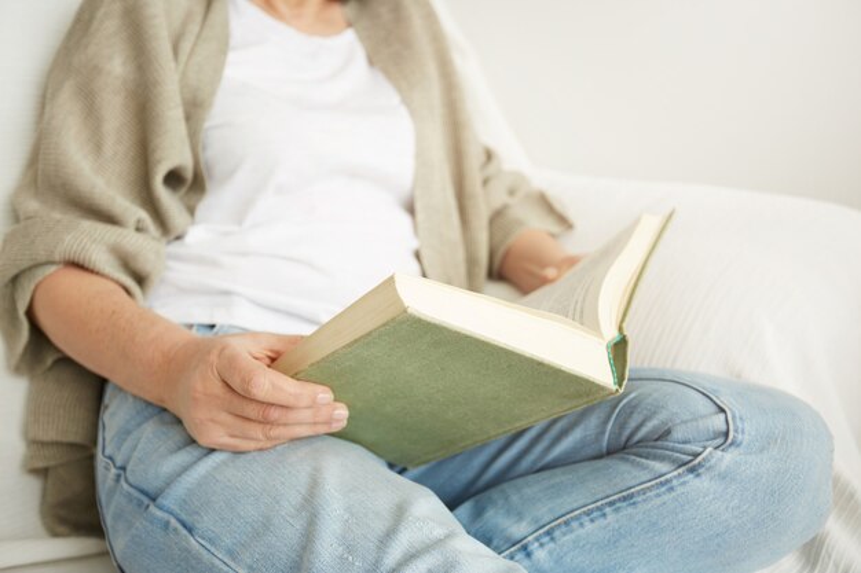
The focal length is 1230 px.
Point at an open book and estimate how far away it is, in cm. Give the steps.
Position in the image: (476, 352)
Edges: (281, 371), (627, 308)
Apparent span = √((627 − 281)² + (371 − 308)²) = 352 px
Actual span ≈ 26.0 cm
Distance = focal length × actual span ÷ apparent span = 1230 × 26.0 ÷ 352 = 90.9 cm
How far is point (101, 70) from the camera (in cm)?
118.6
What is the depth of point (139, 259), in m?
1.142
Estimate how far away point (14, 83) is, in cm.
121.4
